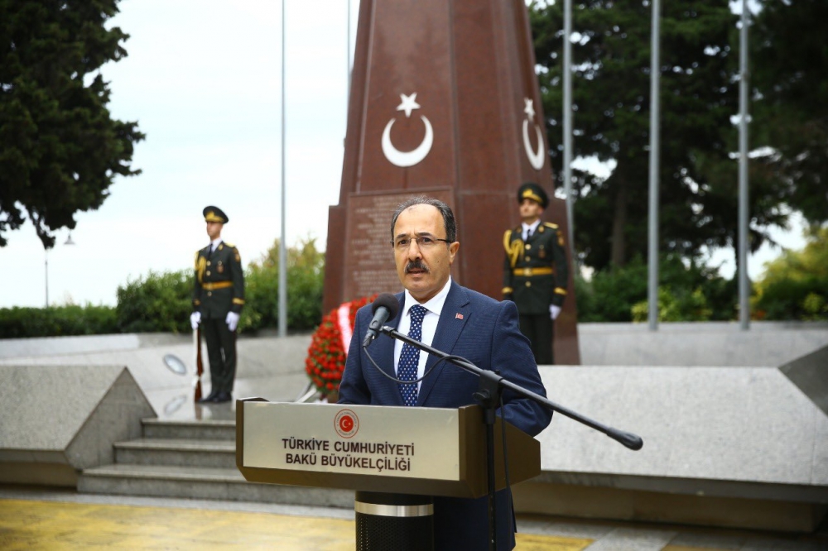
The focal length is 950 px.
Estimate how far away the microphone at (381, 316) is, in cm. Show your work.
Edge pixels: (381, 293), (370, 344)
Real size across the view ≈ 12.0 cm
Size in pixels = √((381 - 370)² + (344 - 293)²) = 52 px
Distance = focal length × real size / size in pixels = 950 × 12.0 / 52 = 219.2 cm
